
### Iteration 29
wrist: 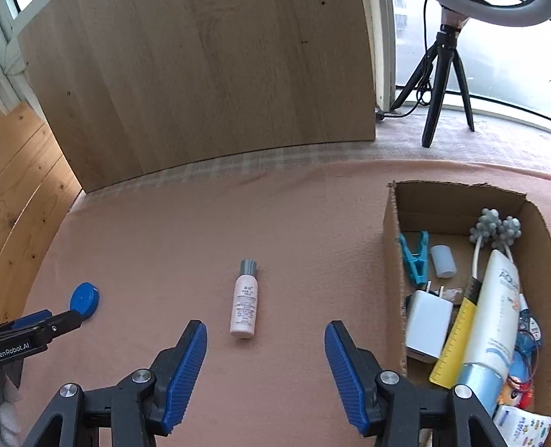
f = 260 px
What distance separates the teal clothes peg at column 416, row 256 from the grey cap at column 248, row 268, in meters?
0.154 m.
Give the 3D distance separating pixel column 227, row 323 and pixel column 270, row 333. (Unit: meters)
0.042 m.
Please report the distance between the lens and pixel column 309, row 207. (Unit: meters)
0.289 m.

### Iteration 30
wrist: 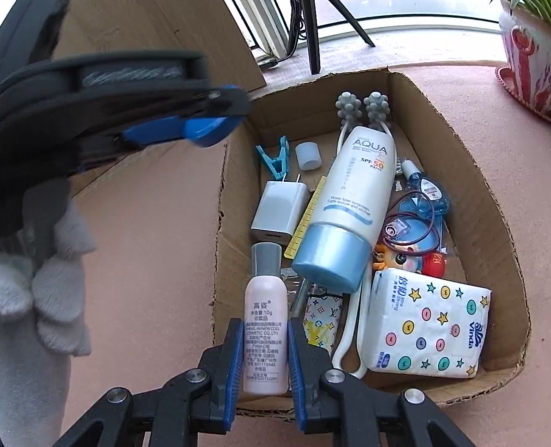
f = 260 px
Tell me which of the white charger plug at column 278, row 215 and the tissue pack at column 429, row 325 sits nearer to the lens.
The tissue pack.
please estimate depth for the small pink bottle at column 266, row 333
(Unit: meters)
0.102 m.
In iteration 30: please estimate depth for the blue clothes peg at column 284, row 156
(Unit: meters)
0.241 m.
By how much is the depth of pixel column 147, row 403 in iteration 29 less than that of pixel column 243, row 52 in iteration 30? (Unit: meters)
0.281 m.
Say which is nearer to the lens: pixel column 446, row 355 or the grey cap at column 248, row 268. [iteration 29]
Pixel column 446, row 355.
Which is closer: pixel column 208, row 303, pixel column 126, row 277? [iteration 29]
Pixel column 208, row 303.
